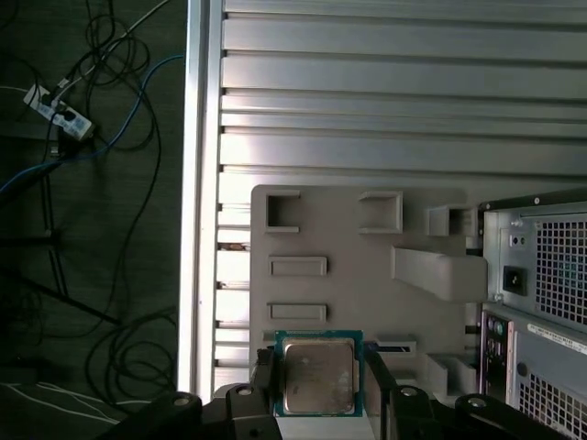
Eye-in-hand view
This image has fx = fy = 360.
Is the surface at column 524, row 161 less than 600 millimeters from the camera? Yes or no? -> Yes
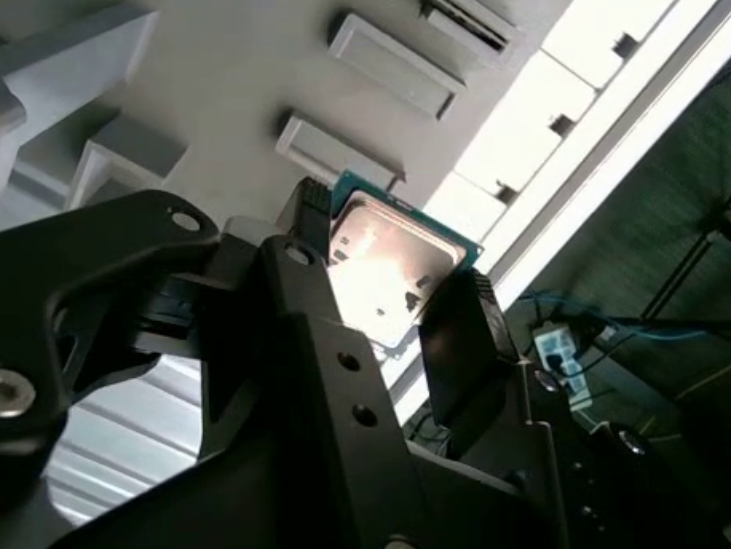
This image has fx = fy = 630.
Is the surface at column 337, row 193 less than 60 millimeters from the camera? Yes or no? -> No
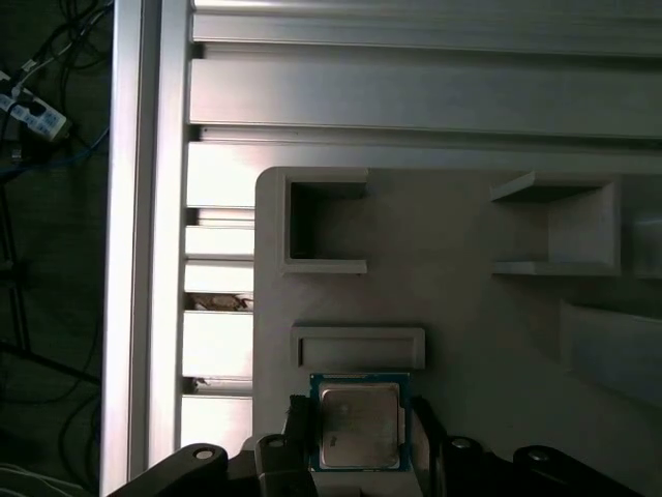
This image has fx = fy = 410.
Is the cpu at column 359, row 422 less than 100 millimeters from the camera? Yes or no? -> No
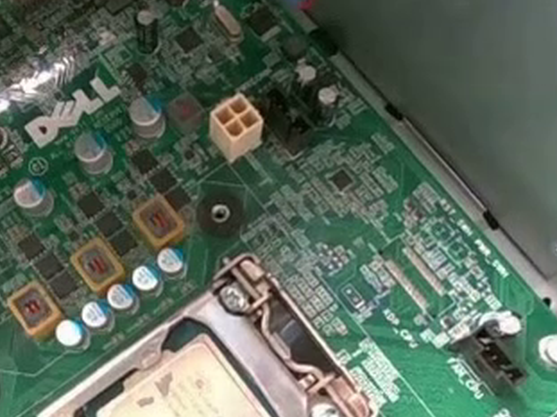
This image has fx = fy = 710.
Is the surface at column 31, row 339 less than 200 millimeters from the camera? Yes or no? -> Yes
